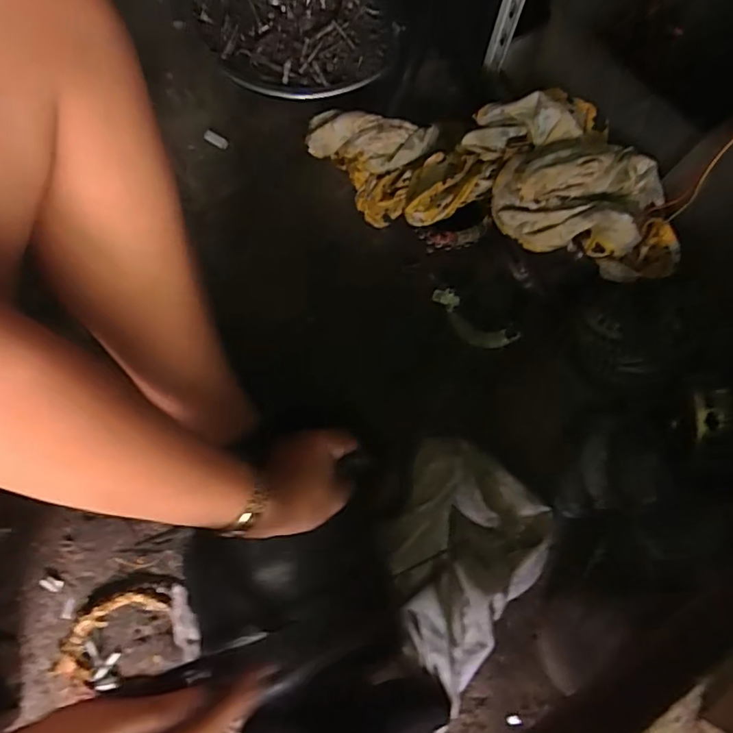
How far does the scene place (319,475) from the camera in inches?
17.05

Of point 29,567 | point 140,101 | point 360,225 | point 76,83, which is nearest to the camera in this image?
point 76,83

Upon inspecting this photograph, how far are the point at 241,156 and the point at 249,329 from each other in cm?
23.3

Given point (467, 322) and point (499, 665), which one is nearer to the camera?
point (499, 665)

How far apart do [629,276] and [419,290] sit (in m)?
0.24

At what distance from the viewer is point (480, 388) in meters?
0.66

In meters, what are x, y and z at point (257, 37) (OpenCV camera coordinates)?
(-0.132, -0.399, 0.653)

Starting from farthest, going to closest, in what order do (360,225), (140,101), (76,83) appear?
1. (360,225)
2. (140,101)
3. (76,83)

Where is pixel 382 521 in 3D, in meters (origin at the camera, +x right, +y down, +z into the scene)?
(0.017, 0.162, 0.561)

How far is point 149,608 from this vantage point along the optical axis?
58.4cm

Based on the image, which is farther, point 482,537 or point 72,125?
point 482,537

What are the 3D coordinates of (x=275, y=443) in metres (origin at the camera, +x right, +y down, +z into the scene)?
(-0.079, 0.067, 0.467)

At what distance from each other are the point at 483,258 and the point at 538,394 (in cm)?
17.9

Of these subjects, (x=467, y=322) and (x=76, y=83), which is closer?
(x=76, y=83)

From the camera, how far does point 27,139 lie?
0.29 m

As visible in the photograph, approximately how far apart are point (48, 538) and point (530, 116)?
0.68m

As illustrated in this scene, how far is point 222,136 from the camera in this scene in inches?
28.09

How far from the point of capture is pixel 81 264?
0.33 metres

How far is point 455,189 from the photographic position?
60.7 cm

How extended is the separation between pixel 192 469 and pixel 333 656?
0.16 m

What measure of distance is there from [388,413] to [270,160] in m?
0.37

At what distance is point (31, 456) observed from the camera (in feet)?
0.89

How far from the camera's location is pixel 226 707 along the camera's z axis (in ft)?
1.00
